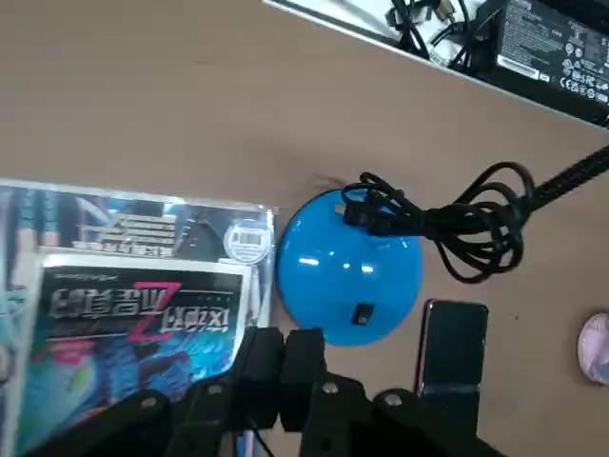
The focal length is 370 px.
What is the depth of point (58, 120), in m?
0.25
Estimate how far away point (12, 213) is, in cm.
24.0
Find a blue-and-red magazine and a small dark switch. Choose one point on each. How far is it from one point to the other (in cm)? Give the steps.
Blue-and-red magazine: pixel (124, 285), depth ≈ 23.8 cm
Small dark switch: pixel (362, 314), depth ≈ 29.6 cm
Offset in the image plane ≈ 16.6 cm
Depth offset = 29.6 − 23.8 = 5.8 cm
Total distance = √(offset in the image plane² + depth offset²) = √(16.6² + 5.8²) = 17.6 cm
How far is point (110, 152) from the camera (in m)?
0.27
